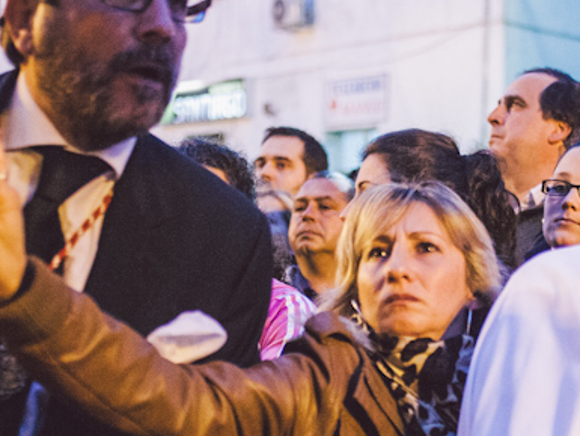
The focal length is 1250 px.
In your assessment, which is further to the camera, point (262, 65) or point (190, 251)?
point (262, 65)

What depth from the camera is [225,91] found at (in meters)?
22.3

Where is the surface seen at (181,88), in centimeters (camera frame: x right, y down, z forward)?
(-200, -238, 2366)

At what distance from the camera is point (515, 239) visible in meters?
4.28

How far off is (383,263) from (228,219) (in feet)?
3.24

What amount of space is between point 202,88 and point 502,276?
1987 centimetres

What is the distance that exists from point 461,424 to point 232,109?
2026cm

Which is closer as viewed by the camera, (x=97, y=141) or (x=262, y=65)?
(x=97, y=141)

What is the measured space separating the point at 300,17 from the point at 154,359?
1870 centimetres

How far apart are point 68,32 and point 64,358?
0.54 metres

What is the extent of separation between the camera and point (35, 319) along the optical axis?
1428mm

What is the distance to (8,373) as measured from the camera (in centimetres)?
171

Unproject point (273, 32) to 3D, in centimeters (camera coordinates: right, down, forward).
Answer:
(-26, -306, 2118)

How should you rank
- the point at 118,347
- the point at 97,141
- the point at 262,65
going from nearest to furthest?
the point at 118,347
the point at 97,141
the point at 262,65

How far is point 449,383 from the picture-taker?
2.53 meters

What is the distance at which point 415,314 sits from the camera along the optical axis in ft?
9.09

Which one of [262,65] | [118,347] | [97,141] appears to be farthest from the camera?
[262,65]

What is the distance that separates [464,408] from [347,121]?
17.9m

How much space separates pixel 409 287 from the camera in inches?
110

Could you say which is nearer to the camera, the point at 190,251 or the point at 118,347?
the point at 118,347

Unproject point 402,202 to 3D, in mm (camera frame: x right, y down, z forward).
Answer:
(268, -35, 2966)

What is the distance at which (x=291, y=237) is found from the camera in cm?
511

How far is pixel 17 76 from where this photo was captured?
190cm
